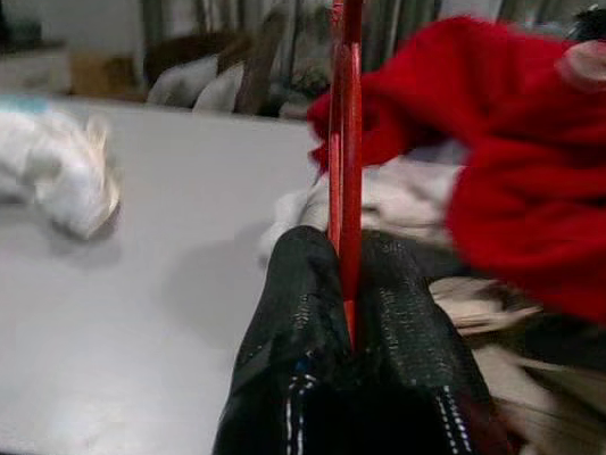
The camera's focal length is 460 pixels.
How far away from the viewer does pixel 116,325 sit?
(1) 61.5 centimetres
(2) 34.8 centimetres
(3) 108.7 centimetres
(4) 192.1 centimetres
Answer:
2
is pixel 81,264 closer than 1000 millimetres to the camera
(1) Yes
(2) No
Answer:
1
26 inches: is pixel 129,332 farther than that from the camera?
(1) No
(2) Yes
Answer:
1
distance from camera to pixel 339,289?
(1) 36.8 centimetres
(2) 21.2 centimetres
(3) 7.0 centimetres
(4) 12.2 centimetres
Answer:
3
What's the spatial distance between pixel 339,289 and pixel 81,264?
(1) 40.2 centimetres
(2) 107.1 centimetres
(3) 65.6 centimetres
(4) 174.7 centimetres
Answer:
1
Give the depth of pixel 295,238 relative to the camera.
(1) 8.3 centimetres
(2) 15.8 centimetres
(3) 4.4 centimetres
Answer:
1
